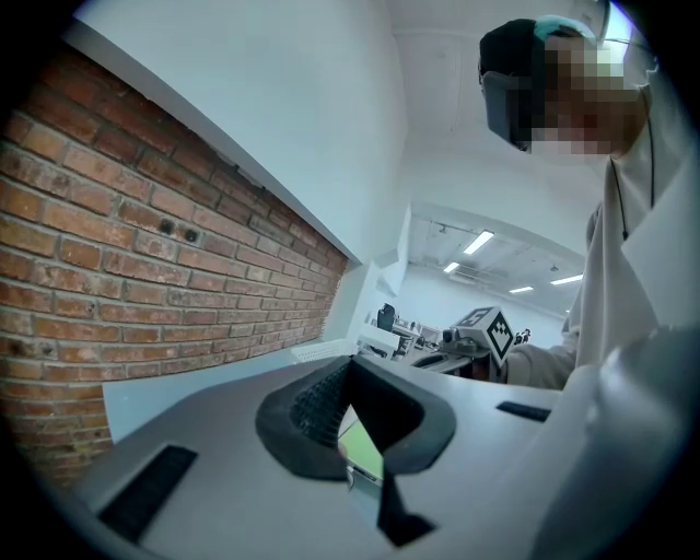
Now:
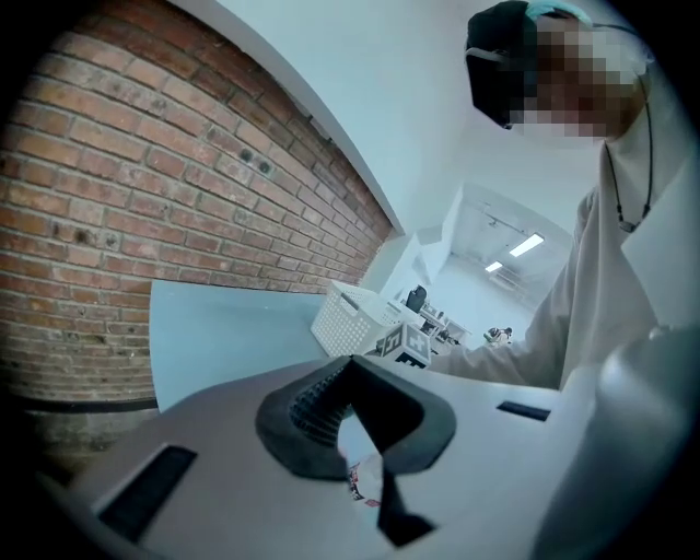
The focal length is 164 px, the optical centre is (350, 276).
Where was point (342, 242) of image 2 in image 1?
[298, 289]
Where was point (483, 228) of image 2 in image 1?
[435, 235]
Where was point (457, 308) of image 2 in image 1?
[426, 312]
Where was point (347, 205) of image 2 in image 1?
[295, 251]
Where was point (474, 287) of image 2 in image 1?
[437, 289]
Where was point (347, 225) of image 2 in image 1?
[300, 272]
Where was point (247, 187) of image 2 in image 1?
[175, 263]
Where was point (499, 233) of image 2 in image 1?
[450, 236]
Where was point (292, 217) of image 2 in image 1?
[235, 281]
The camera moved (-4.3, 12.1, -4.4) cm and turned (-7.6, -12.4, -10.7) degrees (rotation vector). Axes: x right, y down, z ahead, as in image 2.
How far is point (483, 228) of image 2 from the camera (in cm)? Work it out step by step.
In image 1: (435, 235)
Lens distortion: too large to triangulate
Depth by eye: about 330.1 cm
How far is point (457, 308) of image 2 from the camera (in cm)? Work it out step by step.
In image 1: (426, 312)
Lens distortion: too large to triangulate
Depth by eye: about 567.7 cm
